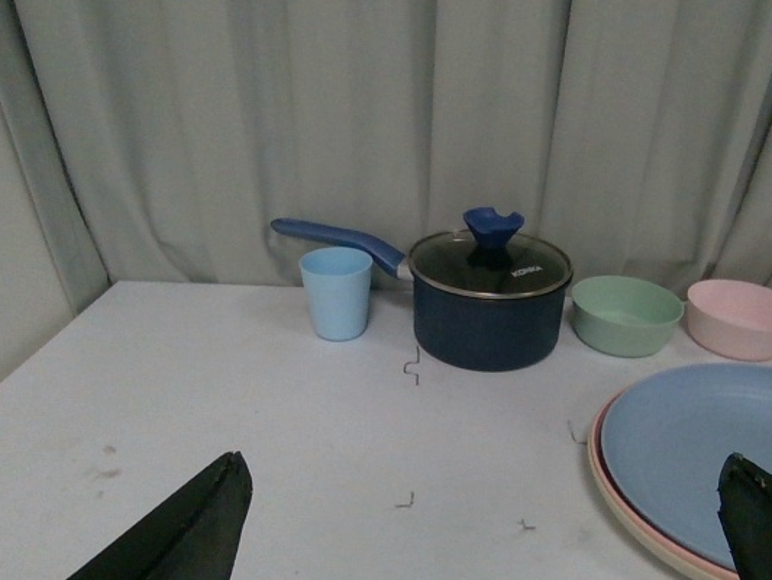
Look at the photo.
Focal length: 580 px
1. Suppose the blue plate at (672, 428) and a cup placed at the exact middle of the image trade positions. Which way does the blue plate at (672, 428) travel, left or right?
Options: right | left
left
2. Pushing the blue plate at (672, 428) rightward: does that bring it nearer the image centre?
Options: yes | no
no
